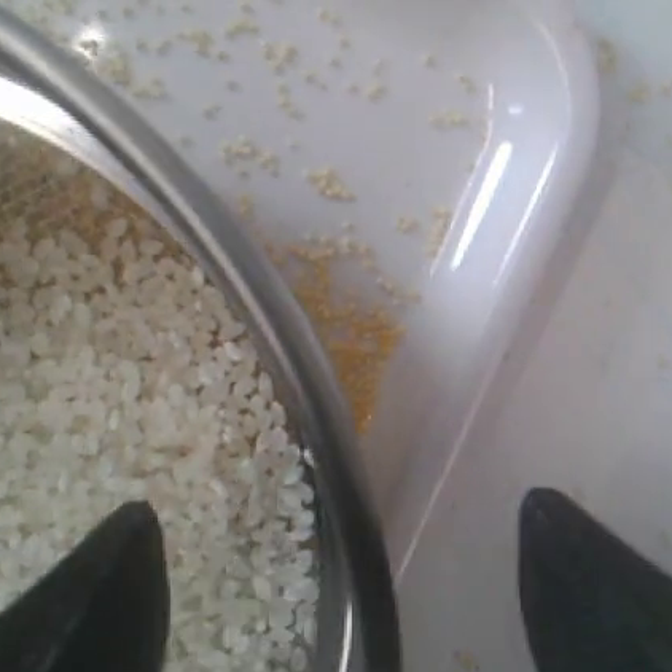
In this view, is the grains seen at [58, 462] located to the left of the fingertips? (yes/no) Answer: yes
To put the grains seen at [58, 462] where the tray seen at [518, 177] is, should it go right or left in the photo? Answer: right
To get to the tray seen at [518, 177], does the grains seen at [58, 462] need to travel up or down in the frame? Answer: up
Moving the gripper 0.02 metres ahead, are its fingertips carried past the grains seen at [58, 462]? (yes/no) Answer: no
